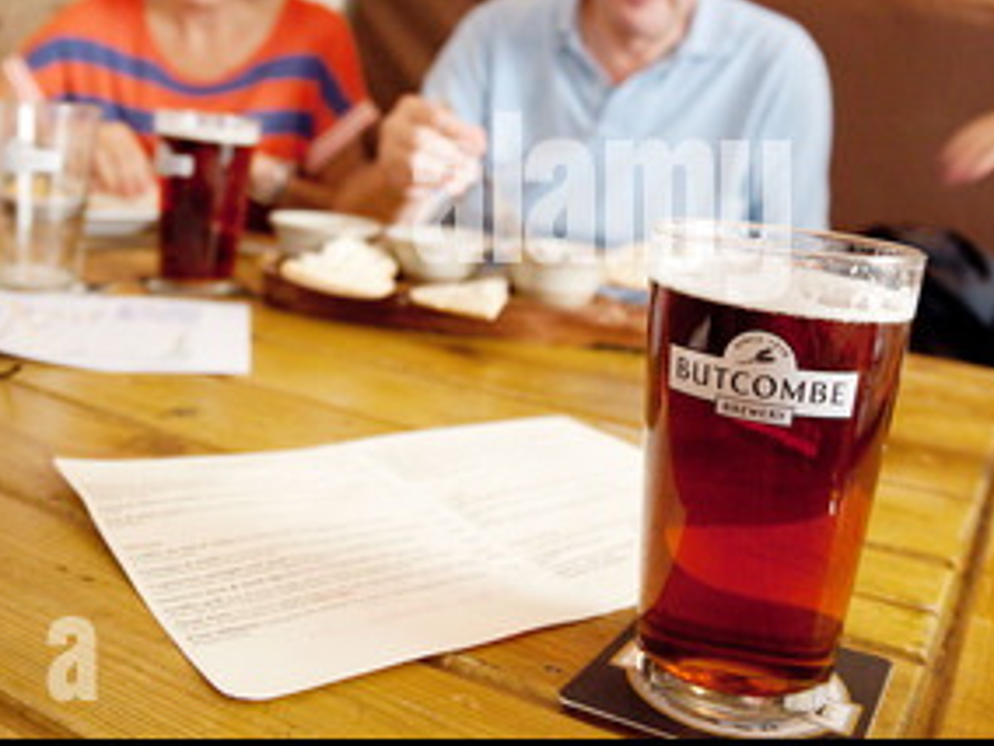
100 mm: is the pint glass of beer at pixel (761, 460) wider than that? Yes or no?
no

I'm curious how long the food on plate at pixel (344, 271) is. Measure in millimetres. A rough figure will do.
It comes to about 82 mm.

